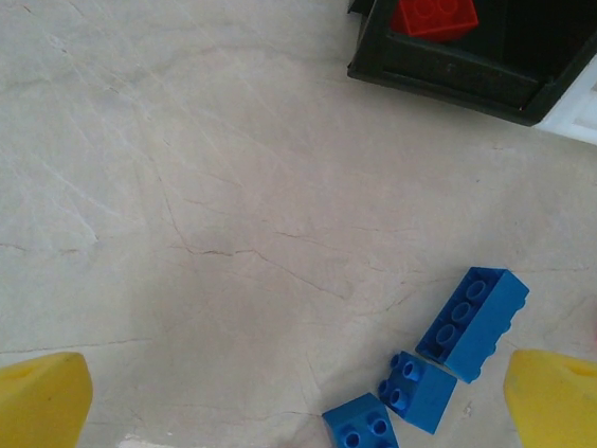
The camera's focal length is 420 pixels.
[request] From where this photo was taken, how far away is the long blue brick at (472, 323)?
[reply] About 22.5cm.
